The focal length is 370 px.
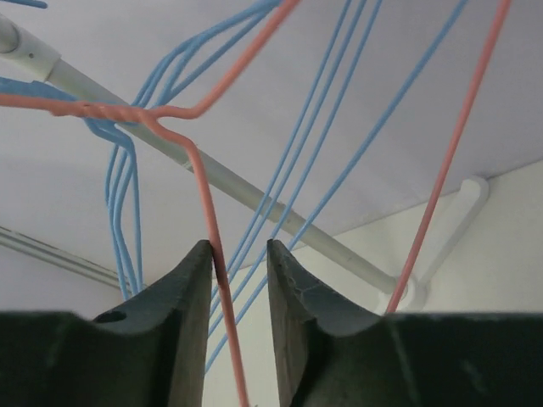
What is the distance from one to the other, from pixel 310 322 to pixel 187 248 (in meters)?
0.753

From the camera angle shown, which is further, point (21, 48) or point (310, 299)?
point (21, 48)

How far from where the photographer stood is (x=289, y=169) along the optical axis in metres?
0.533

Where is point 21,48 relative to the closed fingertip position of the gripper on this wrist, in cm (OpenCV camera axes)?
(-15.5, -12.2, 8.4)

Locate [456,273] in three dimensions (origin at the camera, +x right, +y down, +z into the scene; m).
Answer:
(0.239, 0.091, 0.491)

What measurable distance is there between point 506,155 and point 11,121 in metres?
0.695

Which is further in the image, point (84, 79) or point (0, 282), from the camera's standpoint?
point (0, 282)

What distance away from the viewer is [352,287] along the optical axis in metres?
0.597

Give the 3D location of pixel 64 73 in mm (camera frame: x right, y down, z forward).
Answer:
(-152, -96, 258)

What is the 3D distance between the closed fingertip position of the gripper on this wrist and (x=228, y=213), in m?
0.518

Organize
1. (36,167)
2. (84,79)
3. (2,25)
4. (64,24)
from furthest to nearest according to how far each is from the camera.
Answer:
(36,167), (64,24), (84,79), (2,25)

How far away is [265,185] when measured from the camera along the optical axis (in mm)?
585

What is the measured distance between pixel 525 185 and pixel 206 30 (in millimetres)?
429

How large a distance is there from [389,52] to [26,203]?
0.729 metres

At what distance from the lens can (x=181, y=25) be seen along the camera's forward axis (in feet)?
1.256

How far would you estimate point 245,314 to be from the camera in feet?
2.487

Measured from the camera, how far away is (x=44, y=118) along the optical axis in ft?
1.679

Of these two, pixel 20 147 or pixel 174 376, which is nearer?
pixel 174 376

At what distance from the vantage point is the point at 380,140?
0.488m

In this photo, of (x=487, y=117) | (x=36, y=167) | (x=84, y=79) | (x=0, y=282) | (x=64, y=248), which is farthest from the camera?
(x=64, y=248)

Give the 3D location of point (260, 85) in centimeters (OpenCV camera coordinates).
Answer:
(-1.4, -14.0, 43.6)

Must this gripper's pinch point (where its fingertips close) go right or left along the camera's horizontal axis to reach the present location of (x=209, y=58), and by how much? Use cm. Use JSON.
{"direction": "left", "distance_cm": 5.5}

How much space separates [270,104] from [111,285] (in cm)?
75.2

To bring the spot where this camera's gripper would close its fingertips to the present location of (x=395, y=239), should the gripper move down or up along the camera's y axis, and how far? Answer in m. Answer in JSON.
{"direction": "down", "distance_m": 0.039}

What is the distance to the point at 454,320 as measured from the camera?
35mm

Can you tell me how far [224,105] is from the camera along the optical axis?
466 millimetres

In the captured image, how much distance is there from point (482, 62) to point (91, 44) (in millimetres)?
425
